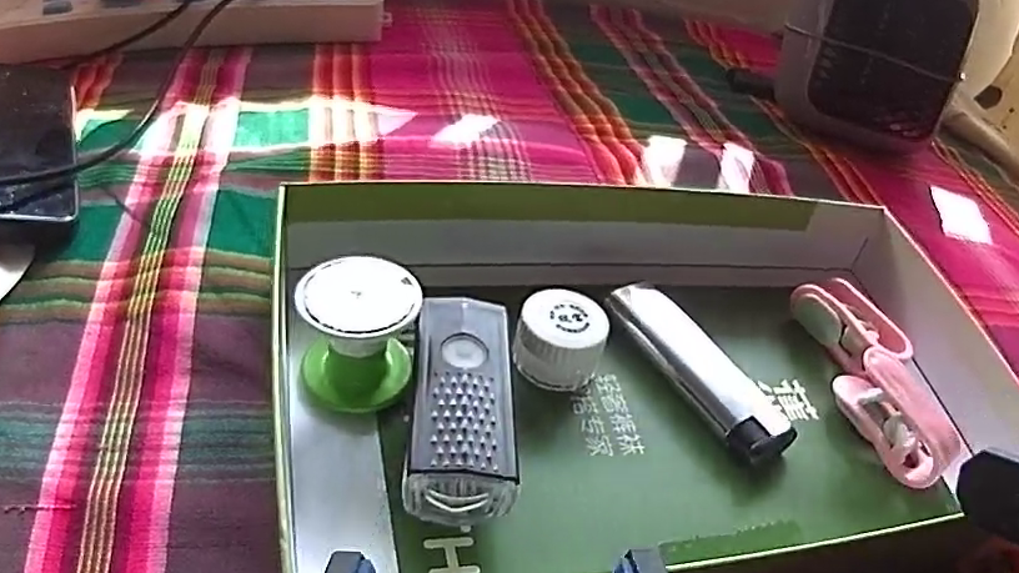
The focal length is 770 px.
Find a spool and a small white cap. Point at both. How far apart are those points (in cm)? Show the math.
Spool: pixel (355, 306), depth ~ 20.3 cm
Small white cap: pixel (563, 328), depth ~ 22.9 cm
Gap across the image ~ 5.8 cm
Depth gap = 22.9 - 20.3 = 2.6 cm
Total distance = sqrt(gap across the image**2 + depth gap**2) = sqrt(5.8**2 + 2.6**2) = 6.4 cm
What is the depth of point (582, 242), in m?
0.28
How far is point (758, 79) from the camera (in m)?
0.46
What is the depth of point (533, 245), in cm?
27.1
